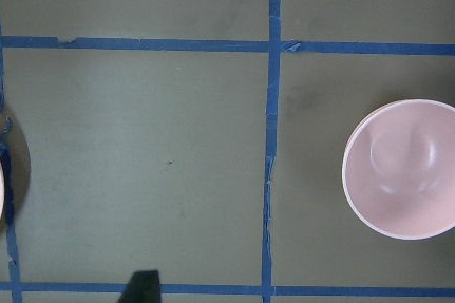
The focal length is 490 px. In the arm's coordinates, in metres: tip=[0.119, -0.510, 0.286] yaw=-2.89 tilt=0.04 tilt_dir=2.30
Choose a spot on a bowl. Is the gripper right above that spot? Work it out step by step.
Bowl: pixel (414, 174)
Going straight down, the gripper lands at: (280, 123)
Offset right in the picture ≈ 0.123 m
Offset up in the picture ≈ -0.052 m
Picture right, in the arm's axes = (cos(yaw), sin(yaw)) = (cos(-2.89), sin(-2.89)) = (-0.969, -0.249)
Picture up, in the arm's axes = (-sin(yaw), cos(yaw)) = (0.249, -0.969)
Move = offset right · picture right + offset up · picture up = 0.123 · (-0.969, -0.249) + (-0.052) · (0.249, -0.969) = (-0.132, 0.020) m
New position = tip + move = (0.119, -0.510) + (-0.132, 0.020) = (-0.013, -0.490) m
Distance to move = √((-0.132)² + 0.020²) = 0.134 m
Lined up (within 0.02 m)? 0.134 ≥ 0.02, so no
